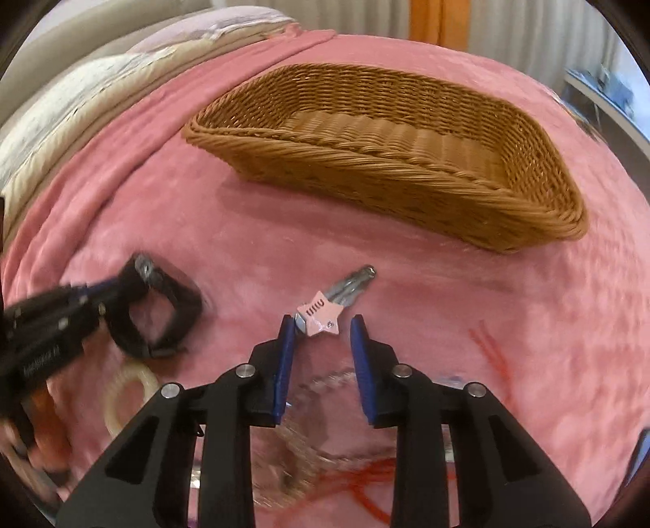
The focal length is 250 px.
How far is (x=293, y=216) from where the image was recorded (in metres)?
0.171

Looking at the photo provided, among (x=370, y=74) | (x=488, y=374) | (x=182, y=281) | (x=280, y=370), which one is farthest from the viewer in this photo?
(x=370, y=74)

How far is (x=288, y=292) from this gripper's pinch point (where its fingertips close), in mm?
31

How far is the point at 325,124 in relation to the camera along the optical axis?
232 millimetres

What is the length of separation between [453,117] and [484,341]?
21.8 cm

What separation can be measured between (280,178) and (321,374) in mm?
133

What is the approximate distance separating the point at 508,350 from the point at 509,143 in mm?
201

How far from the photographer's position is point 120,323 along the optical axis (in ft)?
0.352

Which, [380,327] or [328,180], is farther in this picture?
[328,180]

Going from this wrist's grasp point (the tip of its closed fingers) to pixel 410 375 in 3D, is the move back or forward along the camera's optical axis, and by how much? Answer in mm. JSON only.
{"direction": "back", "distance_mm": 58}

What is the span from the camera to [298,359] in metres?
0.119

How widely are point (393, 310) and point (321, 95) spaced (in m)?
0.249

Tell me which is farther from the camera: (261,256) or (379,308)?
(261,256)

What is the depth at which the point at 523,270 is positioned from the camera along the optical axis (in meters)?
0.131

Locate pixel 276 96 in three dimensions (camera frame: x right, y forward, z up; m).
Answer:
(-0.051, 0.225, 0.182)

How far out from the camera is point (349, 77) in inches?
8.67

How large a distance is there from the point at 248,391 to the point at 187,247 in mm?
130

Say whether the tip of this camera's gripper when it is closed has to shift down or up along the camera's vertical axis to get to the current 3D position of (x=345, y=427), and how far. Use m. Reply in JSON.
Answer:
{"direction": "down", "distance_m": 0.039}

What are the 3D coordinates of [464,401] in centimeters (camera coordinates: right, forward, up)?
(4.2, 5.7, -4.1)

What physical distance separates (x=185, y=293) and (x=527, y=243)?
20.3 centimetres

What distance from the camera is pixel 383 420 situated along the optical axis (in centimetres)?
6.0

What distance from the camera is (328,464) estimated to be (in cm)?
8.8

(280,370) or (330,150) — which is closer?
(280,370)

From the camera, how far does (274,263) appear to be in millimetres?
151

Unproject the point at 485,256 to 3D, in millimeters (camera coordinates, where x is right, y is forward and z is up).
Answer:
(107, 142, 5)

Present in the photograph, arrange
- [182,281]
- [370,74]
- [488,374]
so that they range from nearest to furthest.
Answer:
[488,374]
[182,281]
[370,74]

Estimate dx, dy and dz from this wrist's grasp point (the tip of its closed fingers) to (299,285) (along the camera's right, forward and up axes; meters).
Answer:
(-0.015, 0.013, 0.024)
